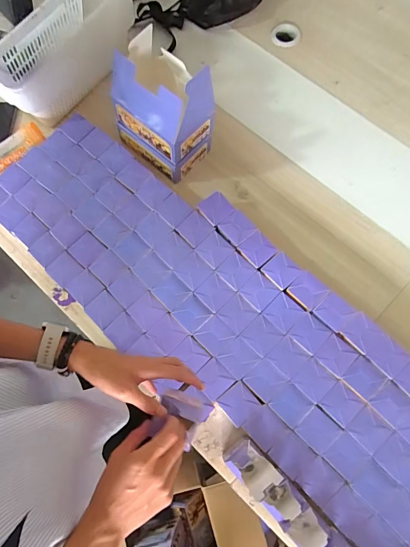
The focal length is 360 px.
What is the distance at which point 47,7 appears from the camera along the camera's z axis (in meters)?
0.611

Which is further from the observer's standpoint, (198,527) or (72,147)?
(198,527)

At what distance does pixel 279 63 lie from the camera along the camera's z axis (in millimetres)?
949

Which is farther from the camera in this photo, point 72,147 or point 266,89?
point 266,89

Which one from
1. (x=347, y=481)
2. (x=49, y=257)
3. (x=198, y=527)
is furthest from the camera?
(x=198, y=527)

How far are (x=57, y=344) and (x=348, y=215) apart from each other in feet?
2.159

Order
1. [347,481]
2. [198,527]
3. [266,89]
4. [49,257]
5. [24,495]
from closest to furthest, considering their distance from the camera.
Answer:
[24,495] < [347,481] < [49,257] < [266,89] < [198,527]

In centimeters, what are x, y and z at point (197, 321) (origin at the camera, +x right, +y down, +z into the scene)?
(-2.2, 9.7, 67.6)

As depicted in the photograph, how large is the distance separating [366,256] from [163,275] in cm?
43.1

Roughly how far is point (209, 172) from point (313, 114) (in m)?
0.293

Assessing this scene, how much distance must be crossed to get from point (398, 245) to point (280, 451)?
0.494m

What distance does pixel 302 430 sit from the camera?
617mm

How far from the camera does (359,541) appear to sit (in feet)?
1.858

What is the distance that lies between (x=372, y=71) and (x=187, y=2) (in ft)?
1.697

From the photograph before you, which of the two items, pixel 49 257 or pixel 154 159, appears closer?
pixel 49 257

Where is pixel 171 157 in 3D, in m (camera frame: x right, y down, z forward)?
(-0.077, -0.234, 0.760)

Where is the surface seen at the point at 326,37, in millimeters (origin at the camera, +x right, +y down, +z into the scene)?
(293, -582, 990)

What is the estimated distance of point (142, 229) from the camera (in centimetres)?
73.8

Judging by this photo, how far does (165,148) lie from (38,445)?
605mm

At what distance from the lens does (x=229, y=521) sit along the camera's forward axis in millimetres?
973

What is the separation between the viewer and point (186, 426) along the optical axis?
0.430m

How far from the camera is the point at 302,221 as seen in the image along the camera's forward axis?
2.689 feet

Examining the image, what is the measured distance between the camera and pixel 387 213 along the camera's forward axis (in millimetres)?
838
